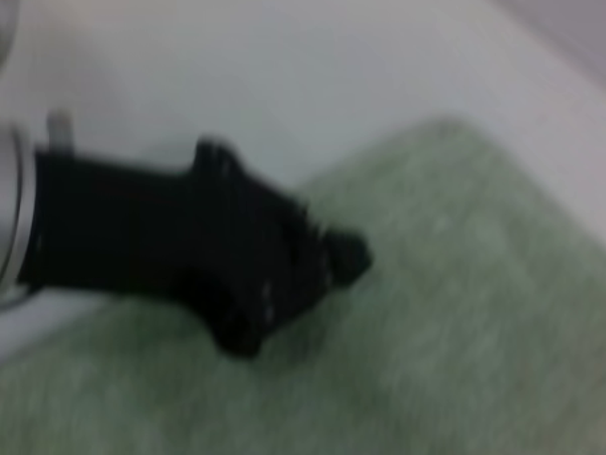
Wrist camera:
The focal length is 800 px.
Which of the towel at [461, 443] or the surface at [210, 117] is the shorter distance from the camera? towel at [461, 443]
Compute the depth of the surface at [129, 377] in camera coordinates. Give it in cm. 32.7
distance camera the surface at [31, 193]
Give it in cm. 24.2
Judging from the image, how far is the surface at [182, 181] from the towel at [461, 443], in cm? 15.3
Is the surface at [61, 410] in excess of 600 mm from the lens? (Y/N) N.
